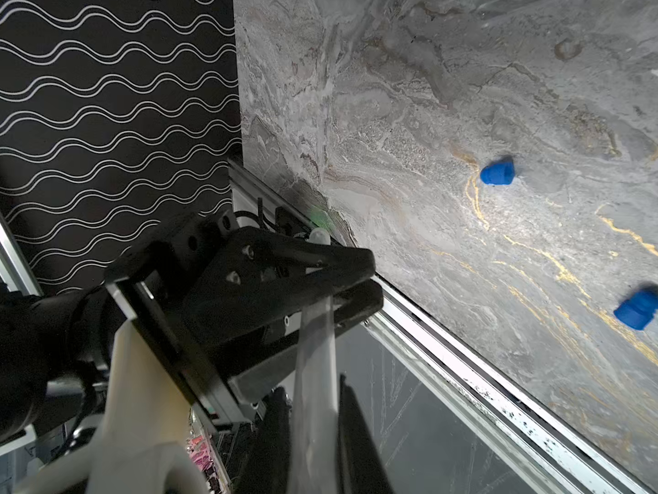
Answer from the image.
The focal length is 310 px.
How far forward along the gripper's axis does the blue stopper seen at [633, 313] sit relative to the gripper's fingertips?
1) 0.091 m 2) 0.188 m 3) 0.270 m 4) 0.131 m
1
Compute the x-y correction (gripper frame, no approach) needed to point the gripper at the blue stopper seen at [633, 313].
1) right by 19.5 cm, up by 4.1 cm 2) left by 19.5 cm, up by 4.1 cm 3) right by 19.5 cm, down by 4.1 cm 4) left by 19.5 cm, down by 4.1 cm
3
